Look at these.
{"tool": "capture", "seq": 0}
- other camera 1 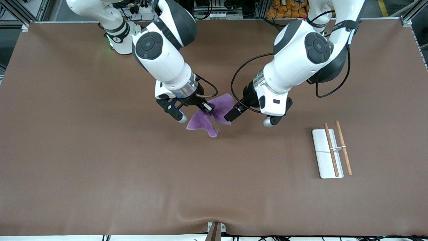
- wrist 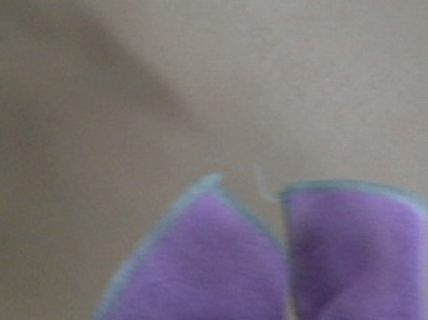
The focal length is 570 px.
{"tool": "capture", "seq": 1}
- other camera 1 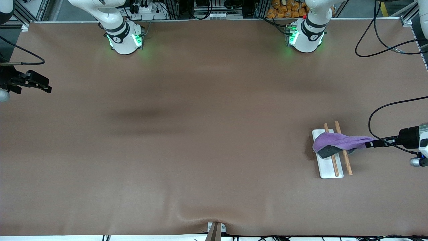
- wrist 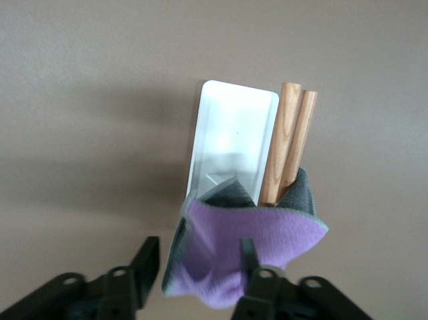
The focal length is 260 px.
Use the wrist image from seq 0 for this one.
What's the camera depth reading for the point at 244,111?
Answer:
50.6 centimeters
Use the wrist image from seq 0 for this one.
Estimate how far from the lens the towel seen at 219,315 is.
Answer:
22.4 centimeters
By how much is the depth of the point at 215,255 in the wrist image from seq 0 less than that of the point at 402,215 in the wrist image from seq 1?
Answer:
28.3 centimeters
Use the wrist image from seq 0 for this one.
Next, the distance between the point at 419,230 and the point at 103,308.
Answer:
13.4 centimeters
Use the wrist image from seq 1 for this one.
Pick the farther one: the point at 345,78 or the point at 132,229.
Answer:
the point at 345,78
